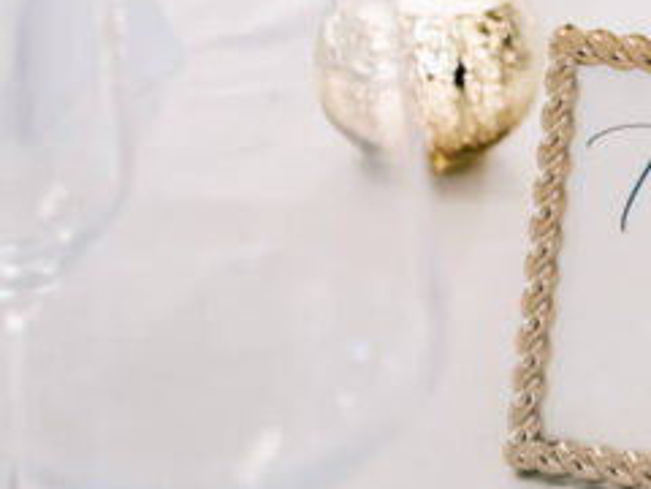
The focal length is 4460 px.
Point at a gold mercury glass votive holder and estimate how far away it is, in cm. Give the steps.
Position in the image: (429, 52)
Endpoints: (316, 63), (535, 42)
Span in pixels = √((535 - 316)² + (63 - 42)²) = 220 px
Real span ≈ 6.8 cm
Distance = focal length × real span / span in pixels = 4460 × 6.8 / 220 = 137.9 cm
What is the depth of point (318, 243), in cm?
99.5
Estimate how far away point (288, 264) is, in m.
0.998
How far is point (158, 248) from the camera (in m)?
1.009
